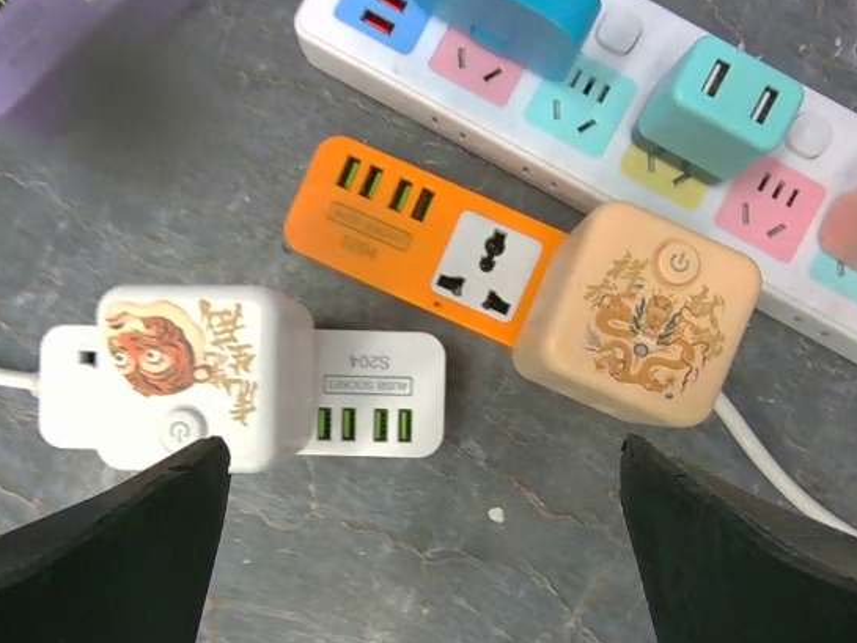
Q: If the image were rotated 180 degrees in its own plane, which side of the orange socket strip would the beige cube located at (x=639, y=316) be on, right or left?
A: left
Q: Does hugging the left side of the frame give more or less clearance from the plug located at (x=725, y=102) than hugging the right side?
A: more
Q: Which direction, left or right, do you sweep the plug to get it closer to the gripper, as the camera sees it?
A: left
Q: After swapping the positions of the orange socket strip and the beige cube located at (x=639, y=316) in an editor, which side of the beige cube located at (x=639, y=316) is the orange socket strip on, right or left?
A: right
